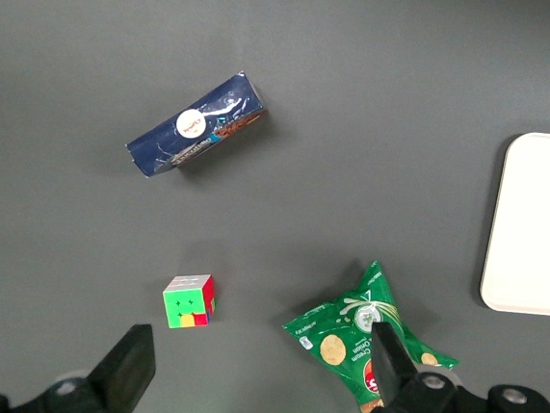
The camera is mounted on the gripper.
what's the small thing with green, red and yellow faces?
a puzzle cube
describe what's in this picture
A dark blue snack package, a colorful puzzle cube, a green snack bag and part of a white rounded object lie on a plain surface, with black gripper fingers at the bottom edge.
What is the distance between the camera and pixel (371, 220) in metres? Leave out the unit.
0.504
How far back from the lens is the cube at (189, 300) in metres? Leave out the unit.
0.462
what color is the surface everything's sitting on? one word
gray
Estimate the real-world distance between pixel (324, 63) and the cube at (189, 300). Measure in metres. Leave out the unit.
0.335
